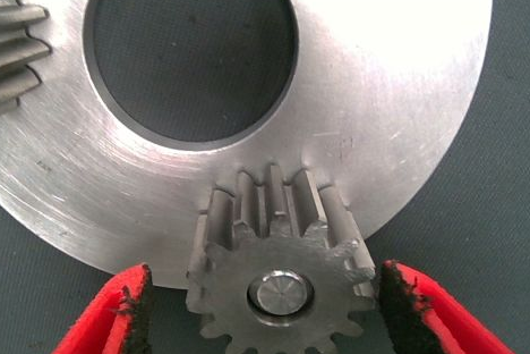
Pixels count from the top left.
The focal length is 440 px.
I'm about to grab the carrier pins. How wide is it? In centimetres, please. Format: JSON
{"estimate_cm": 1.3}
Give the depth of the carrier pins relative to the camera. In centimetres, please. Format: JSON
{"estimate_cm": 9.1}
